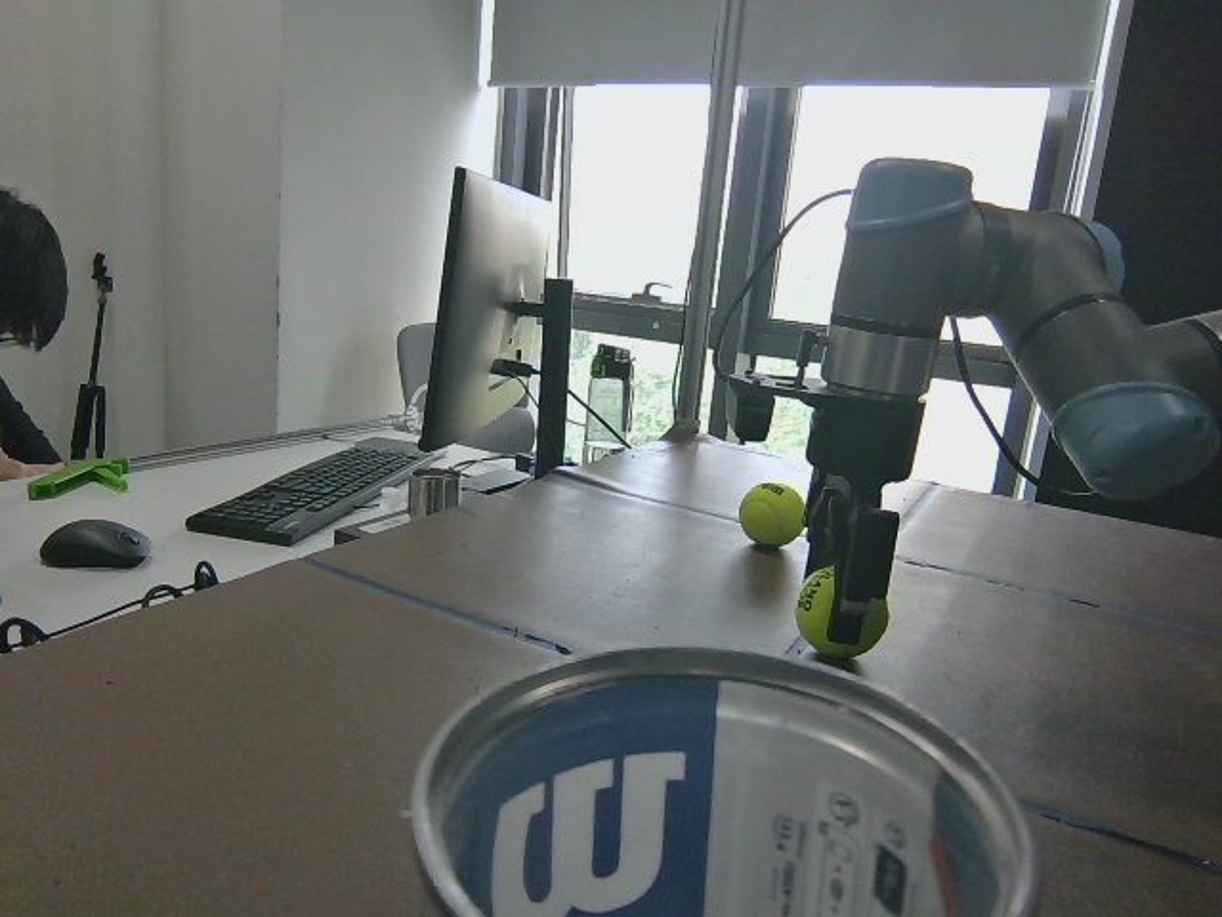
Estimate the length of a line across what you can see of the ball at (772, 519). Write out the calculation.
Real span ≈ 6.2 cm
Opposite edges: (772, 482), (772, 545)
Span in the image = 545 - 482 = 63 px
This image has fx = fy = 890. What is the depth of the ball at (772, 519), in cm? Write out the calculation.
Distance from the camera = focal length · real span / span in the image = 890 · 6.2 / 63 = 87.6 cm
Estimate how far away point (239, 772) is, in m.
0.45
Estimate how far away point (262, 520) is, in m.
1.08
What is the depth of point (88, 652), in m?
0.56
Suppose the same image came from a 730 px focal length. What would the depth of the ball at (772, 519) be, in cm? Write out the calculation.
Distance from the camera = focal length · real span / span in the image = 730 · 6.2 / 63 = 71.8 cm
